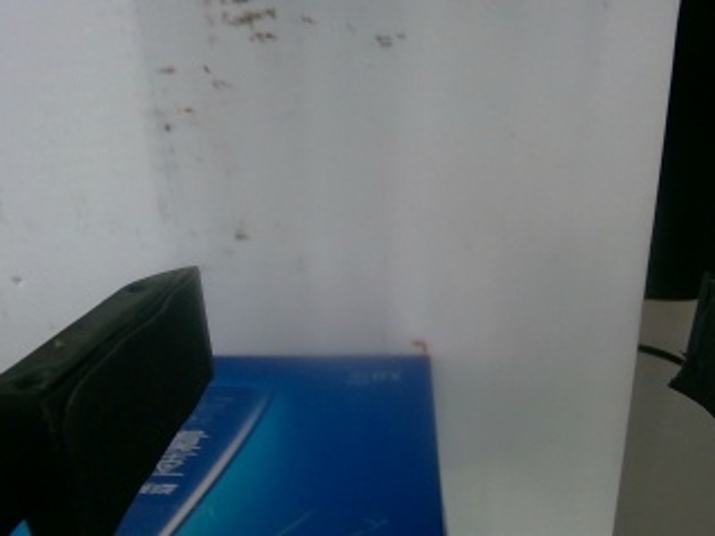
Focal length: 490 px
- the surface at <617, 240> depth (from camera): 29.0 centimeters
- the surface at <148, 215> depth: 31.5 centimeters
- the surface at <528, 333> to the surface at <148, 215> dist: 25.6 centimeters
